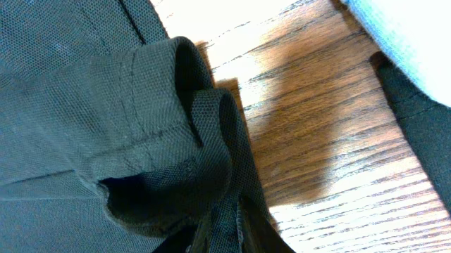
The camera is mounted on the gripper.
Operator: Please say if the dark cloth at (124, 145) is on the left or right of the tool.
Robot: From what I can see, left.
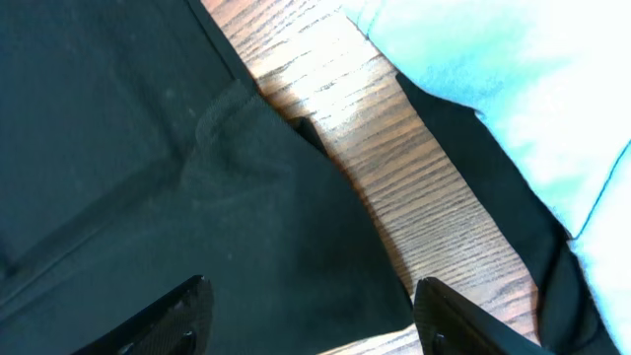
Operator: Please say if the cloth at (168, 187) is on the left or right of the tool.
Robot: From what I can see, left.
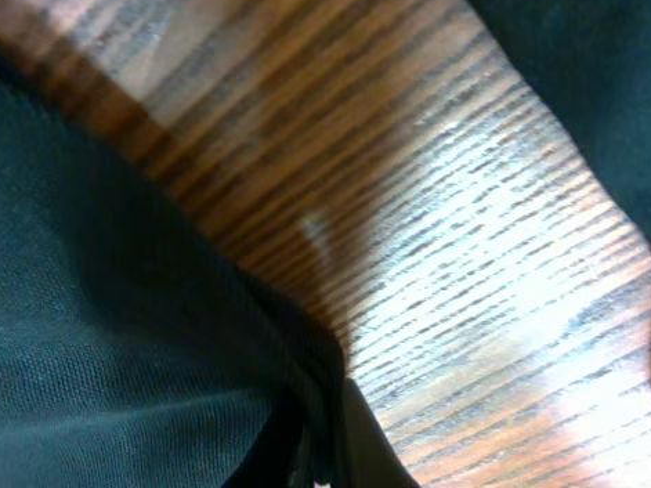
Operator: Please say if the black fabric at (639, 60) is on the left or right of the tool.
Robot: From what I can see, right.
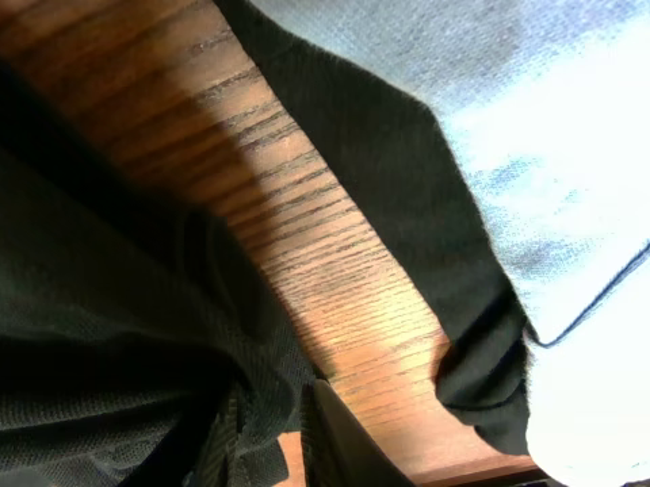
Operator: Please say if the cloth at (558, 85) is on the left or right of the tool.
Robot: From what I can see, right.
